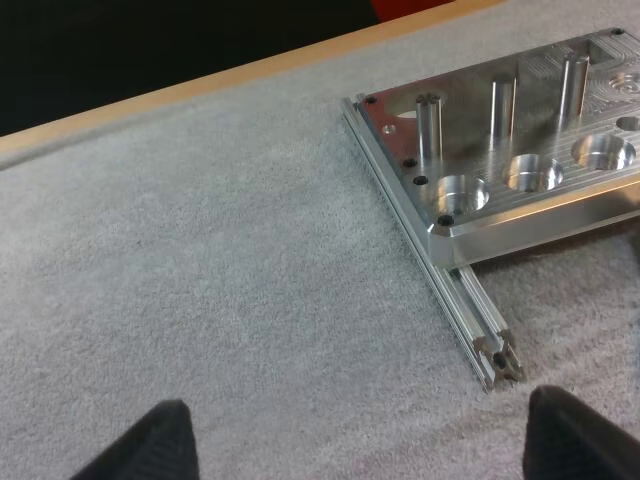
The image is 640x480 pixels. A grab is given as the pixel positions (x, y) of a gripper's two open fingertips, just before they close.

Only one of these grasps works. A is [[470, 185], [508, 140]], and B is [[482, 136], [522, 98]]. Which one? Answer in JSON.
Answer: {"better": "B", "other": "misses"}

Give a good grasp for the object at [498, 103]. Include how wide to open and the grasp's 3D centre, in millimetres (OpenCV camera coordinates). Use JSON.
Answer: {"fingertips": [[483, 113], [520, 119]], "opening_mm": 28, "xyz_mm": [122, -97, 441]}

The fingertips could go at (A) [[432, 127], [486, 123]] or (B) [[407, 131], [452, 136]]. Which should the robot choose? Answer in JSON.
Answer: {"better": "B", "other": "finger_hits_object"}

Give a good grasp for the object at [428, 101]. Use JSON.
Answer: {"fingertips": [[401, 138], [456, 133]]}

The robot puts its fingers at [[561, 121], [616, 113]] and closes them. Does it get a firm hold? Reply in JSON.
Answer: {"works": false, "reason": "misses"}

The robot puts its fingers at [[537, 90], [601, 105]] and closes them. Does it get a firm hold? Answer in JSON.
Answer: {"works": true}

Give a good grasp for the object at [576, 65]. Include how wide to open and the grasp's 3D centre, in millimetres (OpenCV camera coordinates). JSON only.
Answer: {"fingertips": [[548, 95], [595, 96]], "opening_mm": 32, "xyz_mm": [174, -113, 445]}

